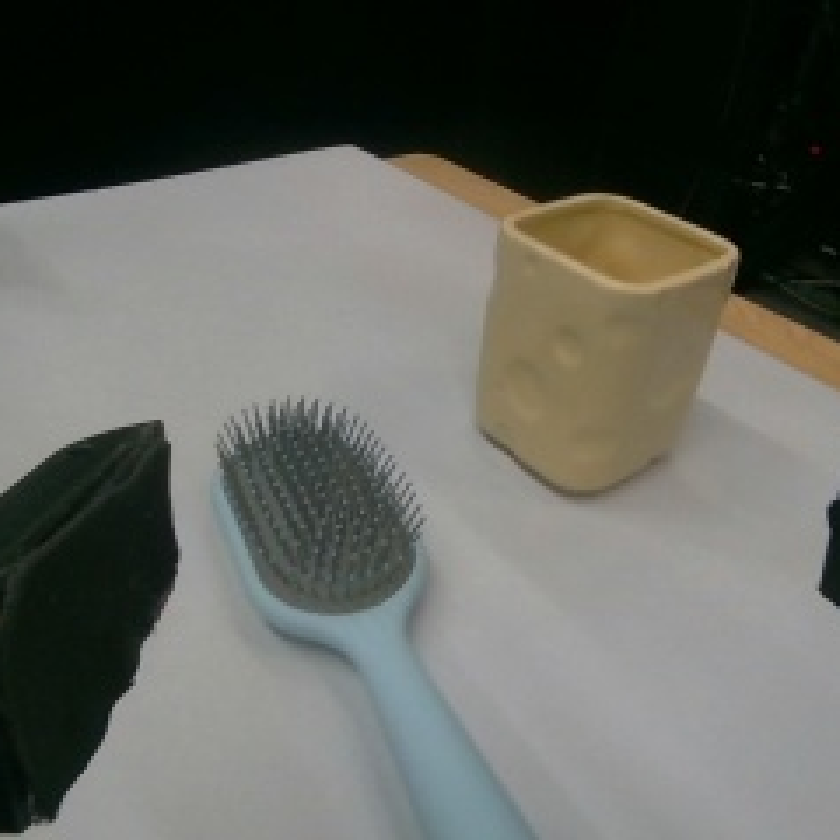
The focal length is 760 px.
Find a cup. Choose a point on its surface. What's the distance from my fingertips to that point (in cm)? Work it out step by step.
Where the fingertips would meet: pixel (482, 463), depth ≈ 11.2 cm
Cup: pixel (600, 330), depth ≈ 29.8 cm
Forward = object depth − fingertip depth = 29.8 − 11.2 = 18.6 cm
Right of the fingertips ≈ 6.1 cm
Down from the fingertips ≈ -4.1 cm
Total distance = √(forward² + right² + down²) = √(18.6² + 6.1² + (-4.1)²) = 20.0 cm
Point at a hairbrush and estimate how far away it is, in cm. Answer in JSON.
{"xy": [337, 558], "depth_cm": 27.9}
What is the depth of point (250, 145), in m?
1.297
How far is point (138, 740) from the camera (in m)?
0.245
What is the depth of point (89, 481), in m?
0.077
